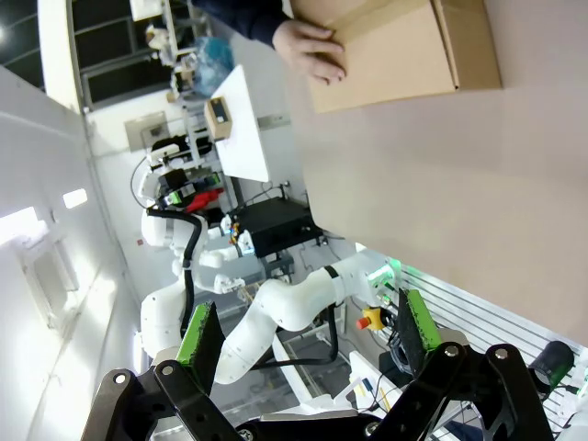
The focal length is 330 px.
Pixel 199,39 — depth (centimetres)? 350.3
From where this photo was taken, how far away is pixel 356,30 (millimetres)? 419
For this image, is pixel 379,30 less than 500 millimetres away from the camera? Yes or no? yes
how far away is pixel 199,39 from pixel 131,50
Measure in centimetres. 205.4
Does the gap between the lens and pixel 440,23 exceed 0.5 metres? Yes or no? no
